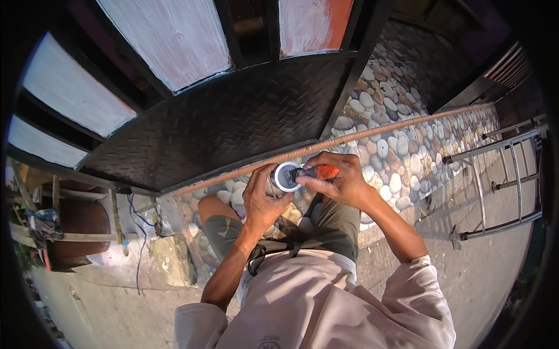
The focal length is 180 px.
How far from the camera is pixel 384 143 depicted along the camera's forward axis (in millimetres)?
713

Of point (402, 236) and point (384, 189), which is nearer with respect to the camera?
point (402, 236)

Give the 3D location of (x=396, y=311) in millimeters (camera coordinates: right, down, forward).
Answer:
(186, 213, 181)

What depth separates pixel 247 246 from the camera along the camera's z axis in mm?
333

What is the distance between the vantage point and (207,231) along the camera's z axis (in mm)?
559

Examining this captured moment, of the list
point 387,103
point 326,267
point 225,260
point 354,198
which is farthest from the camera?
point 387,103

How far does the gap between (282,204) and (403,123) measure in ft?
2.559

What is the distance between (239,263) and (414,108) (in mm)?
1061

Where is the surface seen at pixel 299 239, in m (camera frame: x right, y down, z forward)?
(0.076, 0.249, 0.702)

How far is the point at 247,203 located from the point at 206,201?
13.25 inches

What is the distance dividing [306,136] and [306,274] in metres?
0.436

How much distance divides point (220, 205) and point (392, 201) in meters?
0.747

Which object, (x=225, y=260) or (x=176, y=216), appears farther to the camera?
(x=176, y=216)

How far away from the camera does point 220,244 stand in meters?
0.517

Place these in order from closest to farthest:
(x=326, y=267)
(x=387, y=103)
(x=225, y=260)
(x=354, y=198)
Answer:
(x=354, y=198), (x=225, y=260), (x=326, y=267), (x=387, y=103)

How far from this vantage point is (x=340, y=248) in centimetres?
48.8

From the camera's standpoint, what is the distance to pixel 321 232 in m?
0.546

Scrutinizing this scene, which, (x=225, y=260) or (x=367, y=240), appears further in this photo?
(x=367, y=240)

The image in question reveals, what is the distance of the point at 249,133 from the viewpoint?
44.7 centimetres

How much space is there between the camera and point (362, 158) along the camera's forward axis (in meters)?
0.711

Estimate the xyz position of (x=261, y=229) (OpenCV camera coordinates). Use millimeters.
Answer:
(-38, 98, 339)

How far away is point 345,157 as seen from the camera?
0.244 m

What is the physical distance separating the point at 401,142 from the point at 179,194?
1.040m
